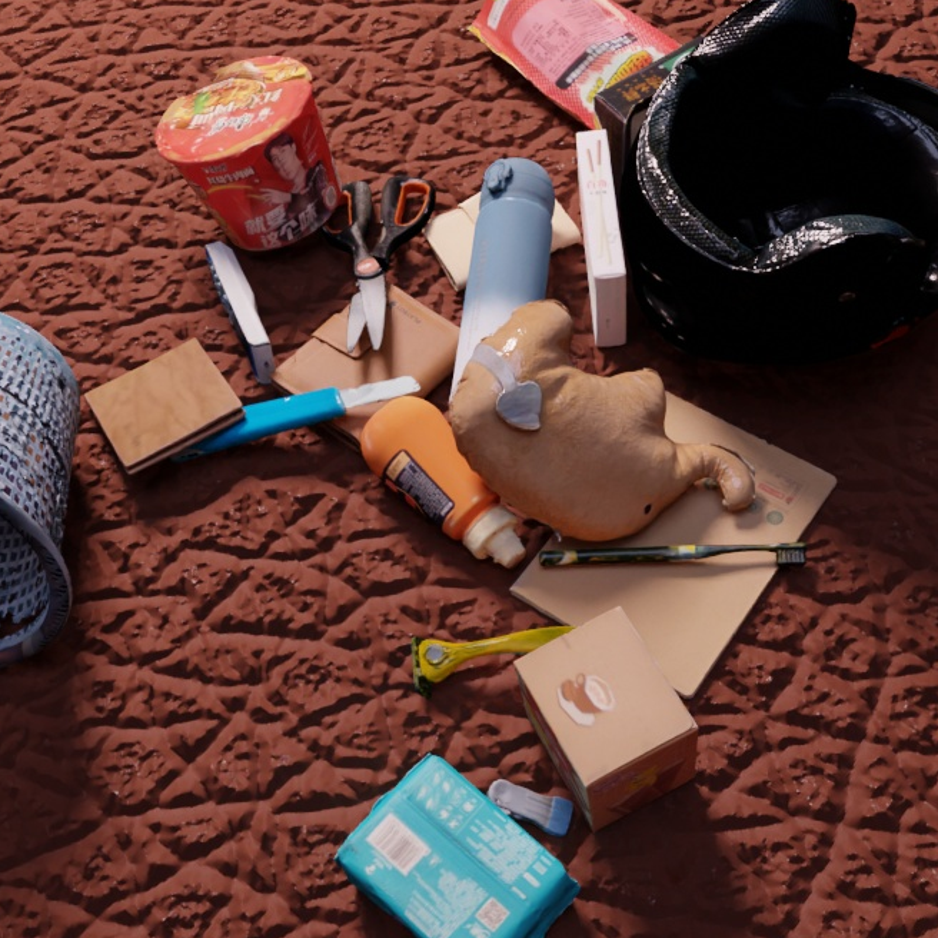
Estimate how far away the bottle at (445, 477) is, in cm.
94.6
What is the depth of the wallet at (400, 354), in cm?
103.0
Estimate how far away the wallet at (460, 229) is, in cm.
109.9
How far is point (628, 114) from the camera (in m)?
1.052
